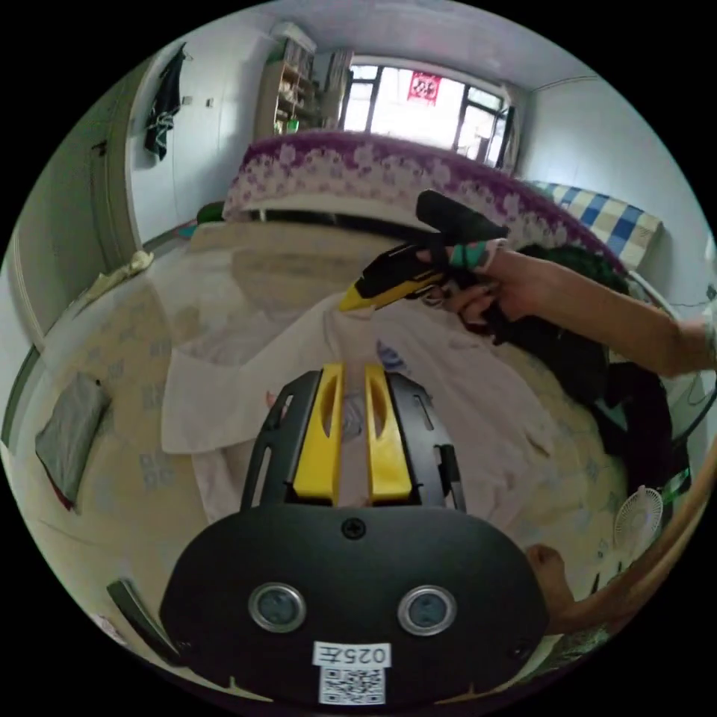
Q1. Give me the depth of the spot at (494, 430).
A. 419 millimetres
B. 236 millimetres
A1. A.

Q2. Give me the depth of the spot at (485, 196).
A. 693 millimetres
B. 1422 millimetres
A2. A.

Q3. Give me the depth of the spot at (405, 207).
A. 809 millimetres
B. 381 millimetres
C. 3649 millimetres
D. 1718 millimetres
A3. A.

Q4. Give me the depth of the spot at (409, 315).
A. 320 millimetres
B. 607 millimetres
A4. B.

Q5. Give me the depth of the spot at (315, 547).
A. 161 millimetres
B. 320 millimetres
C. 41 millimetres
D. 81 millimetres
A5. C.

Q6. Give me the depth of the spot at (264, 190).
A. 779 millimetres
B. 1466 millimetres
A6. A.

